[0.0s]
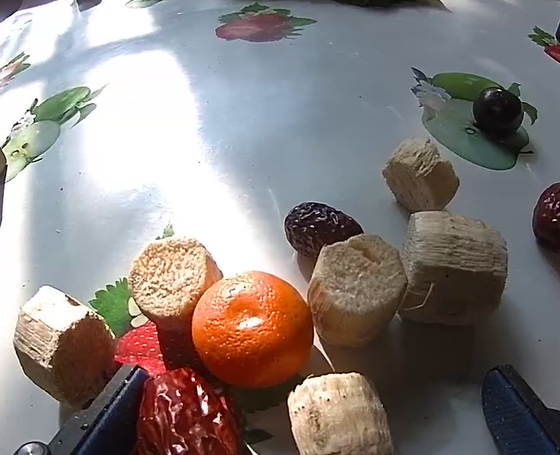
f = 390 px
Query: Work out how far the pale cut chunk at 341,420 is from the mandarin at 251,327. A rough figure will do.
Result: 31mm
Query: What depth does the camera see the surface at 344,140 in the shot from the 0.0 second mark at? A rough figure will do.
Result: 171mm
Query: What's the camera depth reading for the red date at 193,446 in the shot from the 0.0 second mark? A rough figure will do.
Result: 79mm
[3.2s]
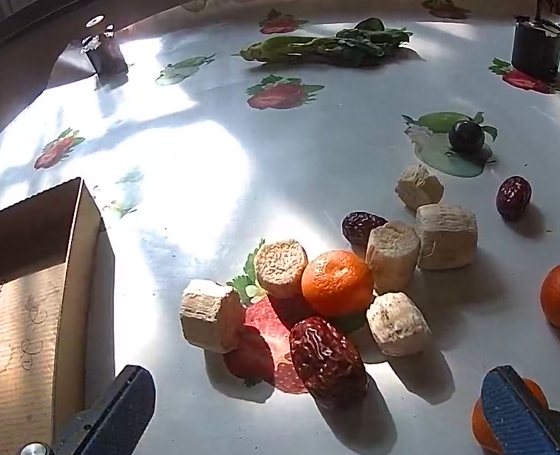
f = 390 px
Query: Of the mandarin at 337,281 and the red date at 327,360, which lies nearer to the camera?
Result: The red date
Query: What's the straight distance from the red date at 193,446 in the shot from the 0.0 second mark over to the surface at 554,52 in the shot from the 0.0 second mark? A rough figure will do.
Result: 352mm
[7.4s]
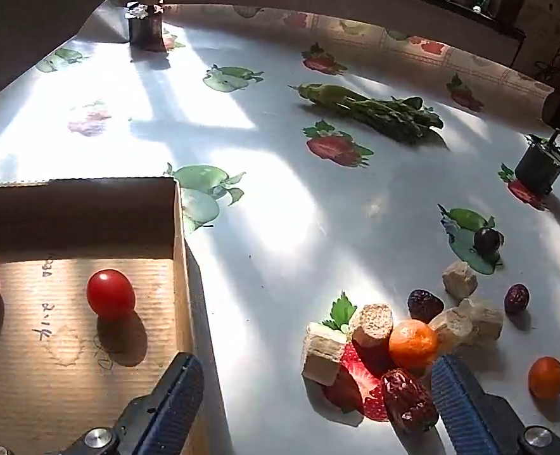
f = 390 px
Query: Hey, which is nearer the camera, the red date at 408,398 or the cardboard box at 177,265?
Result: The red date
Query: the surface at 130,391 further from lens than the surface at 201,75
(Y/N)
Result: N
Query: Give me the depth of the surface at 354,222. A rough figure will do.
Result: 325mm
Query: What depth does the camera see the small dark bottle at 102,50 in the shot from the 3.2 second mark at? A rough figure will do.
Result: 541mm
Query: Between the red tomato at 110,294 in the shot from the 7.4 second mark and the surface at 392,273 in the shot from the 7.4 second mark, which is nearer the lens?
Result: The red tomato at 110,294 in the shot from the 7.4 second mark
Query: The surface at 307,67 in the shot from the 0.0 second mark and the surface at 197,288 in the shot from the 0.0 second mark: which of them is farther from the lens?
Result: The surface at 307,67 in the shot from the 0.0 second mark
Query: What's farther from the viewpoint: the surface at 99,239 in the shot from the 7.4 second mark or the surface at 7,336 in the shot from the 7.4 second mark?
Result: The surface at 99,239 in the shot from the 7.4 second mark
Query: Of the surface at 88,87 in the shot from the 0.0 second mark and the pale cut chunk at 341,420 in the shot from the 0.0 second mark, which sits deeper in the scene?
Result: The surface at 88,87 in the shot from the 0.0 second mark
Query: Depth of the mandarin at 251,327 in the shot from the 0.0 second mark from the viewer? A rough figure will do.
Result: 93mm
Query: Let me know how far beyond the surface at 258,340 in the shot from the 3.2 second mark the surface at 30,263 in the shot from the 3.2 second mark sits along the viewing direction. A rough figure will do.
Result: 72mm
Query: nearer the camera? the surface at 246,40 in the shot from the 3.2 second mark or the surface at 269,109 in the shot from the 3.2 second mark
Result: The surface at 269,109 in the shot from the 3.2 second mark
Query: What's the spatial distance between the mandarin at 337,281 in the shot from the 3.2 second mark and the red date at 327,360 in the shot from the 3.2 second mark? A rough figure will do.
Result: 38mm
